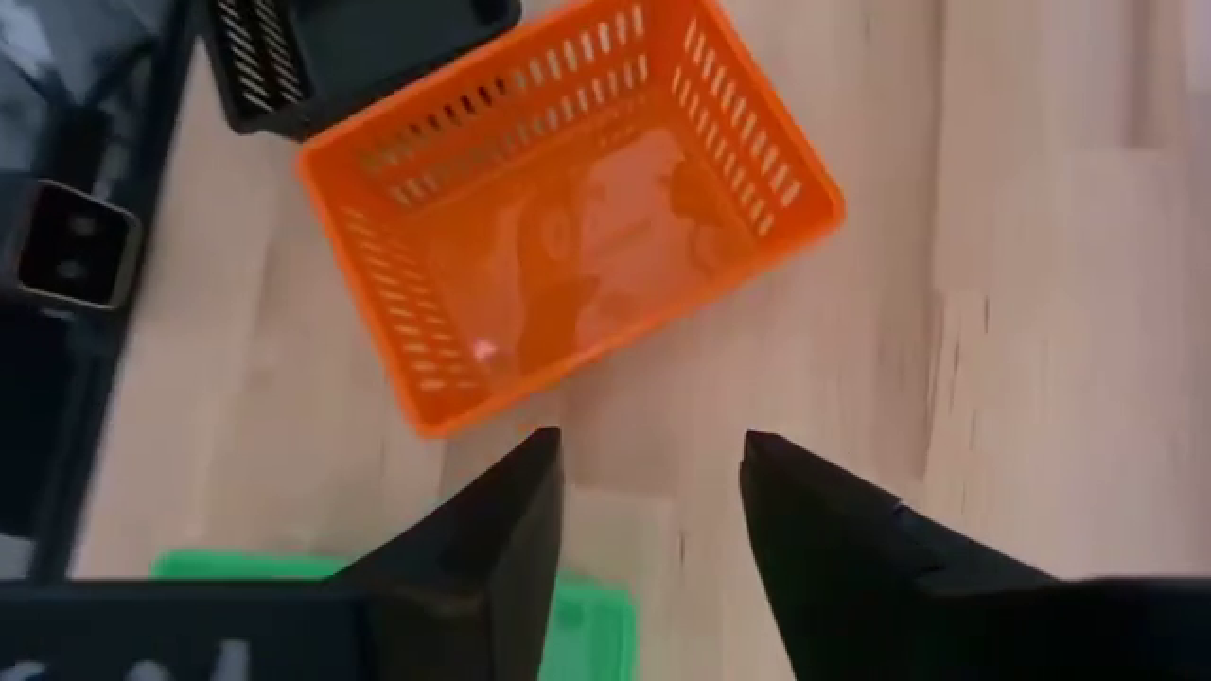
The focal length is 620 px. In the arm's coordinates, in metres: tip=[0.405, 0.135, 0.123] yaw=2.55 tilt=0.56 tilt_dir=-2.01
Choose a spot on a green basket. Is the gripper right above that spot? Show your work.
Green basket: at (591, 625)
Going straight down, the gripper lands at: (663, 457)
Gap right in the picture ≈ -0.022 m
Gap up in the picture ≈ -0.050 m
Picture right, in the arm's axes = (cos(yaw), sin(yaw)) = (cos(2.55), sin(2.55)) = (-0.830, 0.558)
Picture up, in the arm's axes = (-sin(yaw), cos(yaw)) = (-0.558, -0.830)
Move = gap right × picture right + gap up × picture up = -0.022 × (-0.830, 0.558) + (-0.050) × (-0.558, -0.830) = (0.046, 0.029) m
Goal = tip + move = (0.405, 0.135) + (0.046, 0.029) = (0.451, 0.164) m
Distance to move = √(0.046² + 0.029²) = 0.054 m
Lined up (within 0.02 m)? 0.054 ≥ 0.02, so no
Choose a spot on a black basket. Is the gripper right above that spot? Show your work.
Black basket: at (313, 57)
Going straight down, the gripper lands at: (663, 457)
Gap right in the picture ≈ -0.154 m
Gap up in the picture ≈ 0.176 m
Picture right, in the arm's axes = (cos(yaw), sin(yaw)) = (cos(2.55), sin(2.55)) = (-0.830, 0.558)
Picture up, in the arm's axes = (-sin(yaw), cos(yaw)) = (-0.558, -0.830)
Move = gap right × picture right + gap up × picture up = -0.154 × (-0.830, 0.558) + 0.176 × (-0.558, -0.830) = (0.030, -0.232) m
Goal = tip + move = (0.405, 0.135) + (0.030, -0.232) = (0.435, -0.097) m
Distance to move = √(0.030² + (-0.232)²) = 0.234 m
Lined up (within 0.02 m)? 0.234 ≥ 0.02, so no
